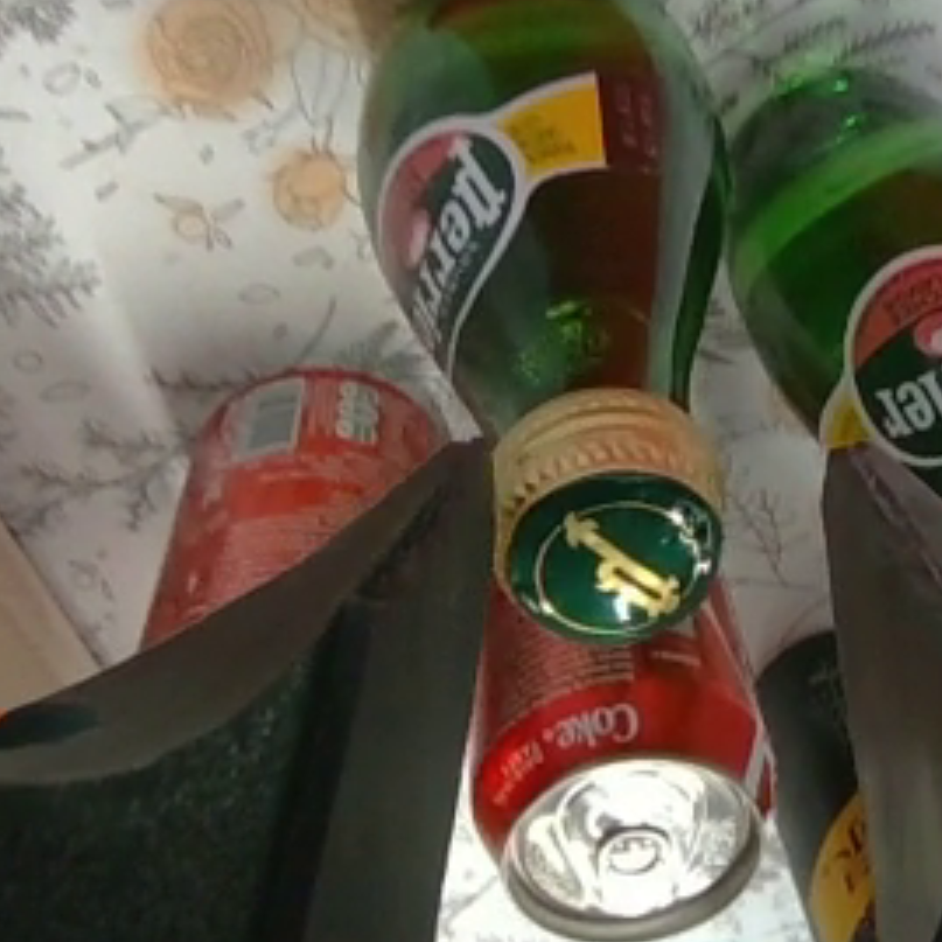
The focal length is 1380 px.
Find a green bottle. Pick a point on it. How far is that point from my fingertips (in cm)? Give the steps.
Where the fingertips would meet: at (657, 446), depth ≈ 14.9 cm
Green bottle: at (548, 208), depth ≈ 19.7 cm
Forward = object depth - fingertip depth = 19.7 - 14.9 = 4.8 cm
Right of the fingertips ≈ -1.6 cm
Down from the fingertips ≈ -2.8 cm
Straight-line distance = √(forward² + right² + down²) = √(4.8² + (-1.6)² + (-2.8)²) = 5.8 cm
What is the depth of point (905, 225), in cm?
25.4
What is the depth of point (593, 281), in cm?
18.8
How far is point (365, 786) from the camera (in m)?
0.09
